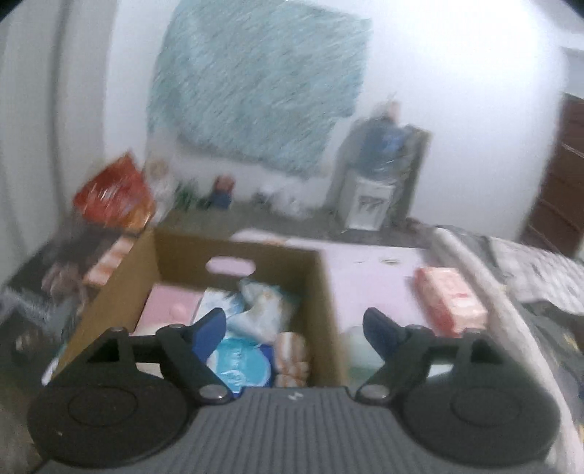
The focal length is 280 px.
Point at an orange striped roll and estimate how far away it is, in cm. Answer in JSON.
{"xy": [292, 357], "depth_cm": 33.3}
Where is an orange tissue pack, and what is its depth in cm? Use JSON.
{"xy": [450, 298], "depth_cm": 48.7}
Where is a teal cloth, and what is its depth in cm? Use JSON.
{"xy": [255, 84], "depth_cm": 149.1}
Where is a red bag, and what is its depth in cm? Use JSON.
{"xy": [112, 190], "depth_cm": 116.7}
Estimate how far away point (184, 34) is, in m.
1.262
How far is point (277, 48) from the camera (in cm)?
137.7
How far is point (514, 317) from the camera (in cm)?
41.9
